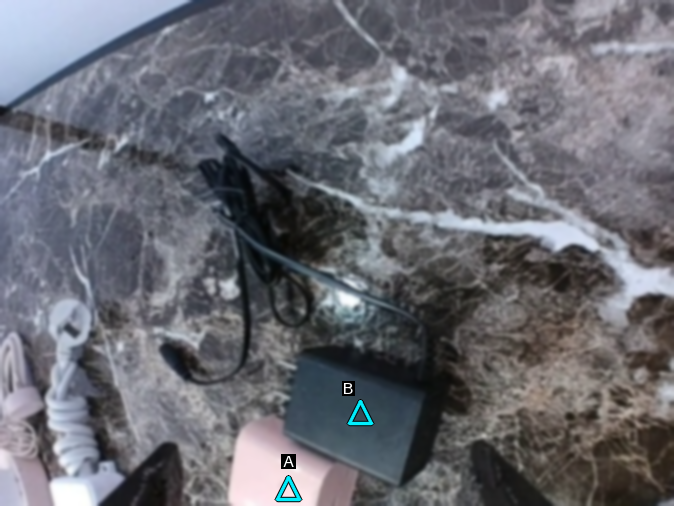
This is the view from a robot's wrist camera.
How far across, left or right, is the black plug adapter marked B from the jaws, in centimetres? 1.2 centimetres right.
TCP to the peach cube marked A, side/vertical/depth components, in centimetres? 1.3 centimetres left, then 5.6 centimetres down, then 3.0 centimetres forward.
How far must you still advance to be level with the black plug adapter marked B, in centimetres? 3.7 centimetres.
